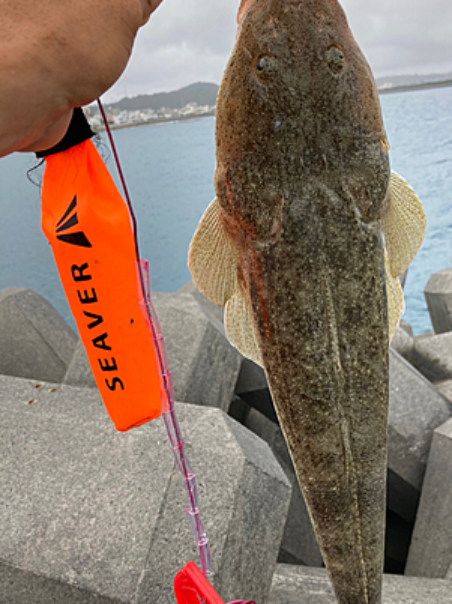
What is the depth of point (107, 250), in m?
0.437
